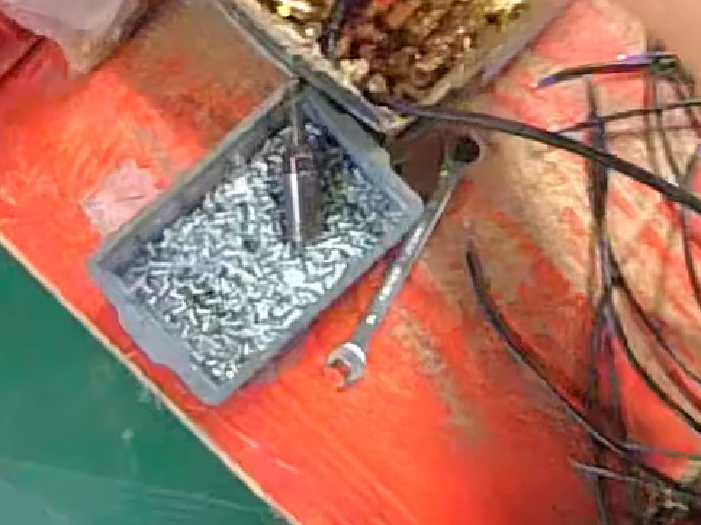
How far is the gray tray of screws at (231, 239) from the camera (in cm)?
44.8
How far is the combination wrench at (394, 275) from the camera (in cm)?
47.1
